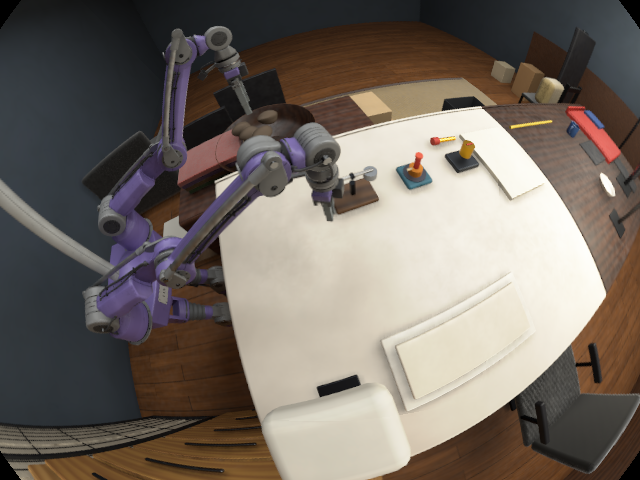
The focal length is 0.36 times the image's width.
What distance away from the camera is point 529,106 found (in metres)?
0.93

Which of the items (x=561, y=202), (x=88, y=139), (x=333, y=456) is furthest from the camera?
(x=88, y=139)

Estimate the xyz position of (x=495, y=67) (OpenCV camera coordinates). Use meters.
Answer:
(2.791, -2.743, 2.166)

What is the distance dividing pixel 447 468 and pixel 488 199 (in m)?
1.60

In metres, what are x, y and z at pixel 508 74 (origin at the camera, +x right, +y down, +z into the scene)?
(2.983, -2.619, 2.092)

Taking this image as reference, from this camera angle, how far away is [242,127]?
1.03m

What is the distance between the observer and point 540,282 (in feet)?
1.79

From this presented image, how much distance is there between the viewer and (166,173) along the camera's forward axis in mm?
1722

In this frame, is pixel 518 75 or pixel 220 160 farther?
pixel 518 75

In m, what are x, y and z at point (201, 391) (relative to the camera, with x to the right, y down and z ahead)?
(-0.824, 1.054, 1.217)

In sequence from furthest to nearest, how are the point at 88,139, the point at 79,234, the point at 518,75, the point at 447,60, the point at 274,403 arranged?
the point at 447,60, the point at 518,75, the point at 88,139, the point at 79,234, the point at 274,403

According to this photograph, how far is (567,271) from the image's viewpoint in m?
0.53

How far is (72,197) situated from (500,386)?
116.53 inches

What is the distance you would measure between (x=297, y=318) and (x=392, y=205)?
1.580 ft

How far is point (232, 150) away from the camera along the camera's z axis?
107.0cm

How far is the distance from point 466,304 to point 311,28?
6190 mm

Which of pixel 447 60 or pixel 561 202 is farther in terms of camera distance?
pixel 447 60

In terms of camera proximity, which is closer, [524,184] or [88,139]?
[524,184]

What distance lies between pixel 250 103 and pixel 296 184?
1377 millimetres

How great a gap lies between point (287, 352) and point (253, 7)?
6002mm

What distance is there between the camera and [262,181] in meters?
0.33

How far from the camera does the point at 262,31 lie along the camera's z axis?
361.9cm

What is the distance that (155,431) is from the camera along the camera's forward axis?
729mm
